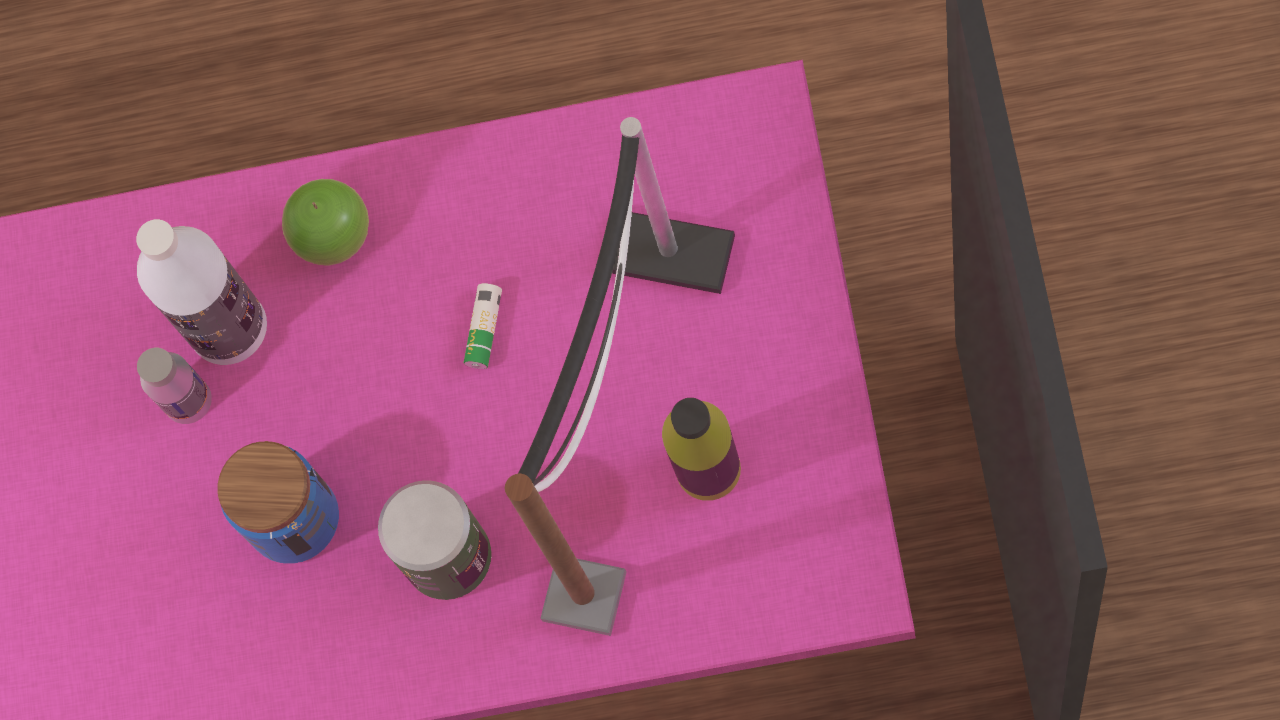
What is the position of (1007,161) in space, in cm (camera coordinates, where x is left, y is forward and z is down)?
(-29.1, 217.2, -15.7)

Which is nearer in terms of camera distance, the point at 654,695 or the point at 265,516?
the point at 265,516

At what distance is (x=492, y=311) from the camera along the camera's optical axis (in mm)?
2319

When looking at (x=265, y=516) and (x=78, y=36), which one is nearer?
(x=265, y=516)

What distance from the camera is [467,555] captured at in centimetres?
218.8

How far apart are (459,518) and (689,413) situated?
204 millimetres

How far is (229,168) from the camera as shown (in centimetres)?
338.2

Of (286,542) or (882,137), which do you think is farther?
(882,137)

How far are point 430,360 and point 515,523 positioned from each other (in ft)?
0.536

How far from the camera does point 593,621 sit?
7.312 ft

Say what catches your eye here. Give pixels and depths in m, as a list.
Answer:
- bottle (199, 292): 2.203 m
- can (434, 540): 2.166 m

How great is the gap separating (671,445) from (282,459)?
315mm

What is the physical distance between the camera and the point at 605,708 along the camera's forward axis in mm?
3118

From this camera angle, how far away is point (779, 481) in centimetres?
226.2

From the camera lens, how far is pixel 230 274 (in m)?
2.245

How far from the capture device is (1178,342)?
3.172 m

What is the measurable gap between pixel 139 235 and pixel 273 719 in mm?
414

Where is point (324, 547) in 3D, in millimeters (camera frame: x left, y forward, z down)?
(262, 2282, 156)
